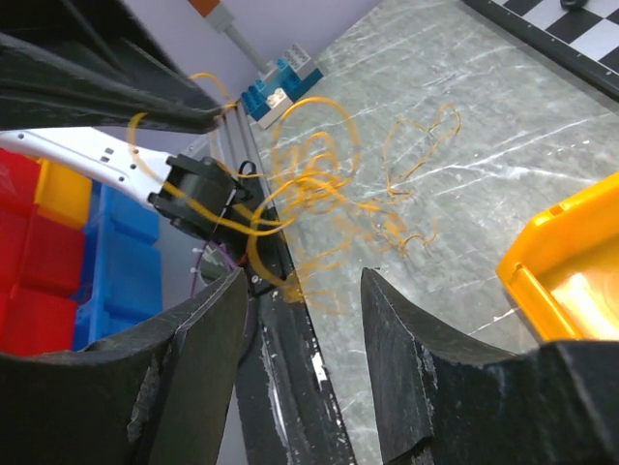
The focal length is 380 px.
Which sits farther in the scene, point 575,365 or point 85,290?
point 85,290

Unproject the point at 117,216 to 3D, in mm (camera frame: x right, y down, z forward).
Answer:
(-313, -22, 593)

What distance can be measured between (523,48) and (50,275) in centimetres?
63.5

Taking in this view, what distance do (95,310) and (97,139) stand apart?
0.696ft

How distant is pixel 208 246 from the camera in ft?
1.88

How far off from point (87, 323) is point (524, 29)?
0.61m

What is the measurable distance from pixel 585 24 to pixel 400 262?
11.51 inches

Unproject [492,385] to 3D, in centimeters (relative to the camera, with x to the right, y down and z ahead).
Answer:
(2.0, 1.8, 4.3)

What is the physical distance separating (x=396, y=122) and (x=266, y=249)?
9.17 inches

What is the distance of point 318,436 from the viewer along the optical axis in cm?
36.9

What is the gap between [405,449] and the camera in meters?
0.08

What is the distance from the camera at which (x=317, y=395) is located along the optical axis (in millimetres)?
387

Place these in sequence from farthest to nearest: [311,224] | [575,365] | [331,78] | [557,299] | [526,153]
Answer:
[331,78]
[311,224]
[526,153]
[557,299]
[575,365]

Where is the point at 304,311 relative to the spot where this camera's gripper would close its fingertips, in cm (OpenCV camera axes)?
(-0.9, 7.4, 28.9)

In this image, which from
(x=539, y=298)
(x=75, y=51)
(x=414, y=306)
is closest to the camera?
(x=414, y=306)

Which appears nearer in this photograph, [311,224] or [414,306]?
[414,306]

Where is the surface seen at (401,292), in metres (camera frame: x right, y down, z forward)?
(0.086, 0.062, 0.383)

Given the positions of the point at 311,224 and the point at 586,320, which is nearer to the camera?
the point at 586,320

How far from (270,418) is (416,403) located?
382 mm

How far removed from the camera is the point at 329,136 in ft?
1.76

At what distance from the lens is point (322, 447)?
0.36m

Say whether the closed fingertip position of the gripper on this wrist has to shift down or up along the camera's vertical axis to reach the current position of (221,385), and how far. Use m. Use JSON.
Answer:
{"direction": "down", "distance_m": 0.026}

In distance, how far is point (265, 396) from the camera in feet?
1.36

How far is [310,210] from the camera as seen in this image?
1.634ft

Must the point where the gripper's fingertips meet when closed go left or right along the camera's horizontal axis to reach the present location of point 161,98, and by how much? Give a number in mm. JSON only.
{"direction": "left", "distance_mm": 58}

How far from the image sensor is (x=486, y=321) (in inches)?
12.96

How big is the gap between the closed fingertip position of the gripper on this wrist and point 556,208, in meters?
0.21
